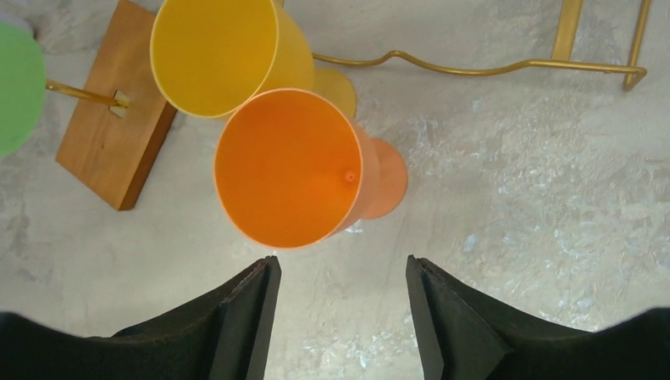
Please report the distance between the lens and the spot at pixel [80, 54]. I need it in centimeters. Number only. 46.7
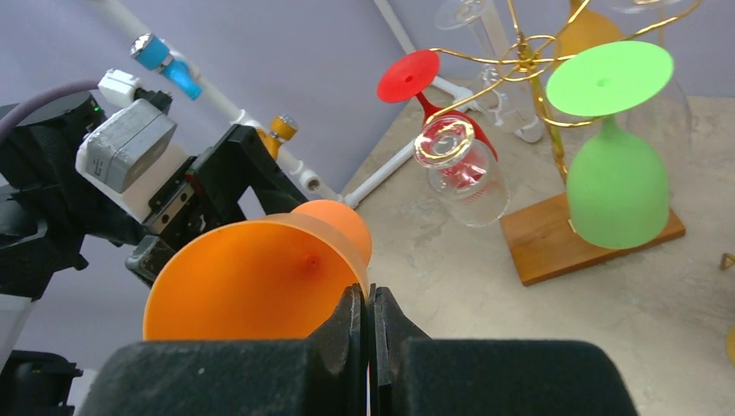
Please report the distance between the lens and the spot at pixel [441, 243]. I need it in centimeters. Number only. 67.6
